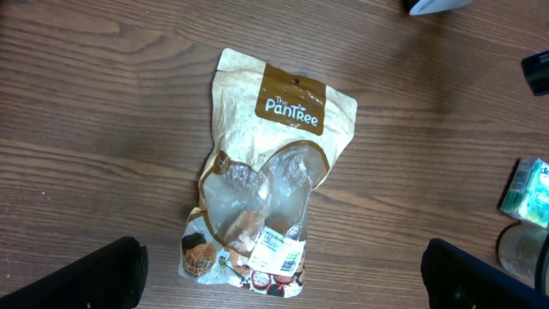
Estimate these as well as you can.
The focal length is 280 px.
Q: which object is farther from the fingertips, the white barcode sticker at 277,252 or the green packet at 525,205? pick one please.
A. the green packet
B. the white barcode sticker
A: A
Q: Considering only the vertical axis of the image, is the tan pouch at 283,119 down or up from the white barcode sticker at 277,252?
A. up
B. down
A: A
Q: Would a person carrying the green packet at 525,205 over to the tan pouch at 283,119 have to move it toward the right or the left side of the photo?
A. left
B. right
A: A
